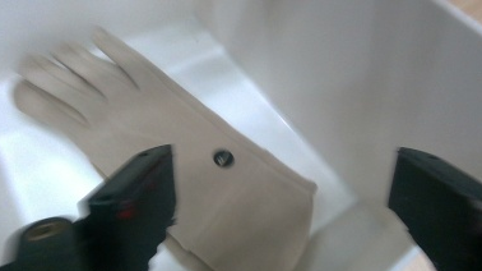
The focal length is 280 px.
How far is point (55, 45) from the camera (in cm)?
23.2
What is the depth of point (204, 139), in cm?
20.0
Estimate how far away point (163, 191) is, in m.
0.087
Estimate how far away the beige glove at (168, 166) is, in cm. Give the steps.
Real size ≈ 24.9 cm
Endpoints: (26, 60), (296, 261)
Size in the image = √((296 − 26)² + (261 − 60)²) = 337 px
Distance = focal length × real size / size in the image = 280 × 24.9 / 337 = 20.7 cm
